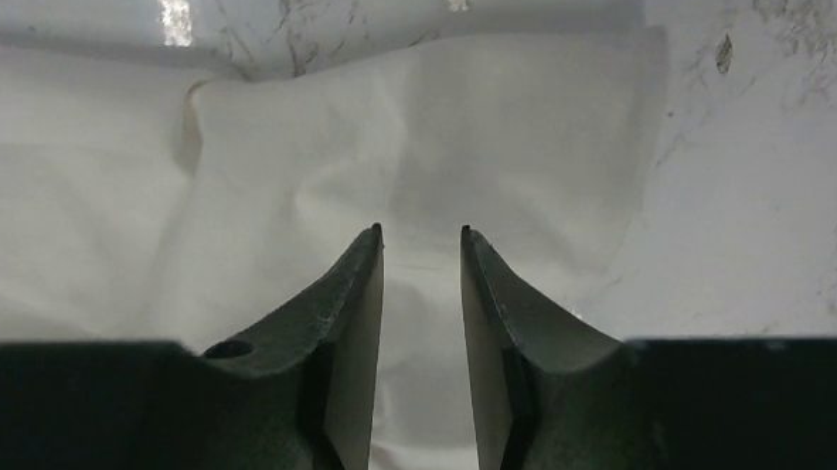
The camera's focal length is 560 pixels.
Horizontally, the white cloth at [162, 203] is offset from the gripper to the left.
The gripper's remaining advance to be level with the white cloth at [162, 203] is 1.2 inches.
